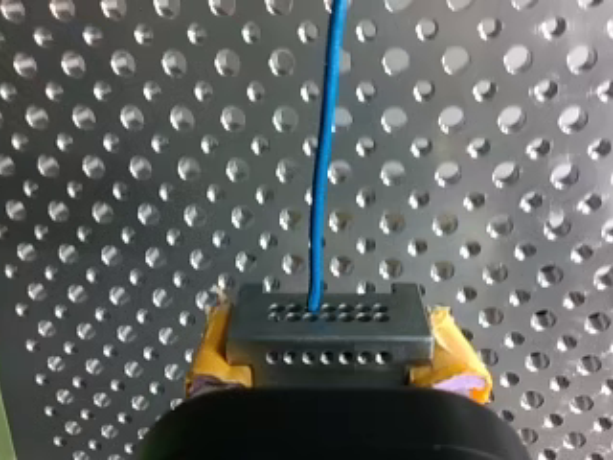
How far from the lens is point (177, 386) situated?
0.274m

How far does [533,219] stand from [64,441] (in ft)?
0.851

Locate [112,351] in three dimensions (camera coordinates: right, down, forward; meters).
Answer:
(-0.093, 0.058, 0.276)

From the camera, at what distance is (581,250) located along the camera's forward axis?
21.5cm

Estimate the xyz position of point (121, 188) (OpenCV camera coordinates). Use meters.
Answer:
(-0.076, -0.017, 0.239)

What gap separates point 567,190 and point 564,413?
3.95 inches

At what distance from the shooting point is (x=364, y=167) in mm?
216

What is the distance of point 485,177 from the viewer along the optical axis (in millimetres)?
209

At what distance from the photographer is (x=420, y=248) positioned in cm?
22.7

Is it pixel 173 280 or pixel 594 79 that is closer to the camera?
pixel 594 79

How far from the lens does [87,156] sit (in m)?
0.235

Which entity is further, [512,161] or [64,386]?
[64,386]

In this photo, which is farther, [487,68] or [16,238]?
[16,238]

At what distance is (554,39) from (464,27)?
2.9 cm

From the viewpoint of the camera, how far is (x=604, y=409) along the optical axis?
23.8cm

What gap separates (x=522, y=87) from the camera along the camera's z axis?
0.642ft

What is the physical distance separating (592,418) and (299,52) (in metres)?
0.192
